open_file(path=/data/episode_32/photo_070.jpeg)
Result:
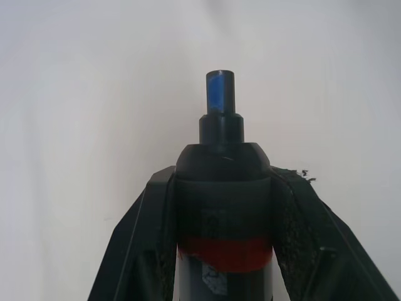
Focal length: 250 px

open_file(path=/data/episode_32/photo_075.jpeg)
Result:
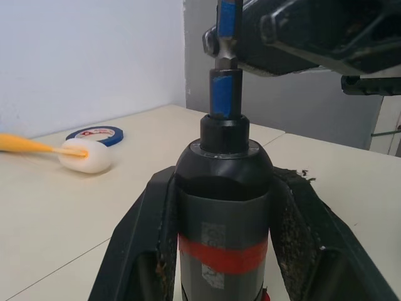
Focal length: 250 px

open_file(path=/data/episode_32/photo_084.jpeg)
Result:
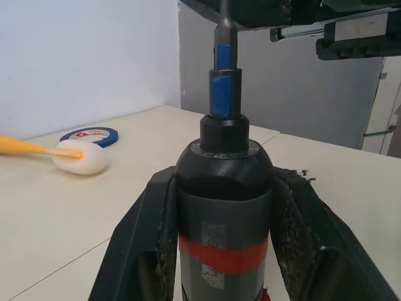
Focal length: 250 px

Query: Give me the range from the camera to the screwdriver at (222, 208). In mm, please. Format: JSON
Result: {"estimate_mm": 72}
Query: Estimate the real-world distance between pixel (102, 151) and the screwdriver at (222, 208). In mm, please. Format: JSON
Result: {"estimate_mm": 346}
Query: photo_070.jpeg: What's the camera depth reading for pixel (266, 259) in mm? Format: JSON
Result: {"estimate_mm": 80}
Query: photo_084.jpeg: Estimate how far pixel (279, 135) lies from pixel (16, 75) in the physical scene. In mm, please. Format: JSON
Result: {"estimate_mm": 556}
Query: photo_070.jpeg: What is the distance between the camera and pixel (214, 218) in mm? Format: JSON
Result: {"estimate_mm": 75}
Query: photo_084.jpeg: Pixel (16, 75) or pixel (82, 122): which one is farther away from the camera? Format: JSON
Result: {"estimate": "pixel (82, 122)"}
